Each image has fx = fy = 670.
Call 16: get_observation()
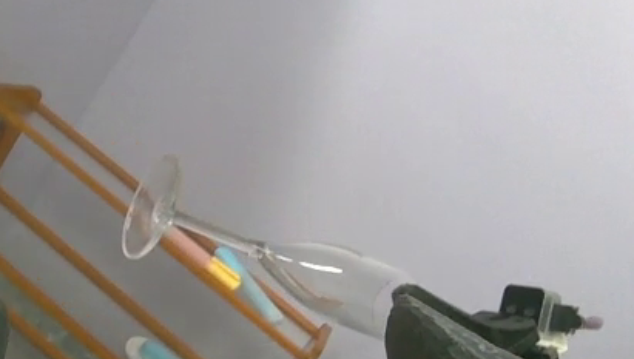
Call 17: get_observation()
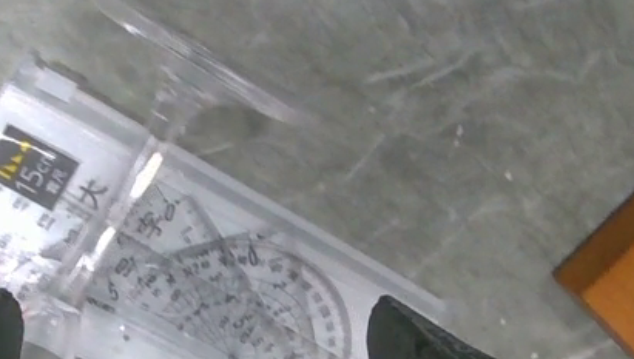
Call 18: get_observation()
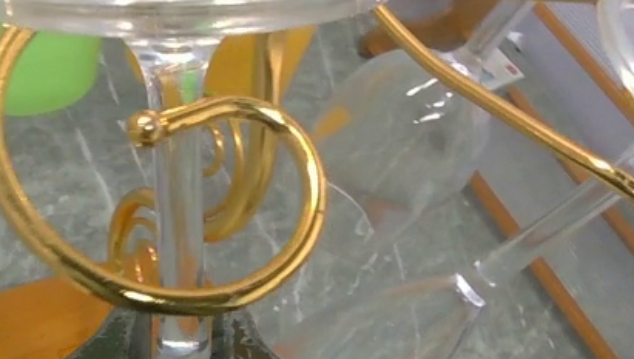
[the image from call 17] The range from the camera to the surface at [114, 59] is 0.204 m.
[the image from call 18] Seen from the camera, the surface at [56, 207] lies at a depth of 0.449 m.
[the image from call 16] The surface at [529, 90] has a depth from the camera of 0.850 m.
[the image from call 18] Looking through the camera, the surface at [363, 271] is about 0.562 m away.
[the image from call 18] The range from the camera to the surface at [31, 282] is 0.386 m.
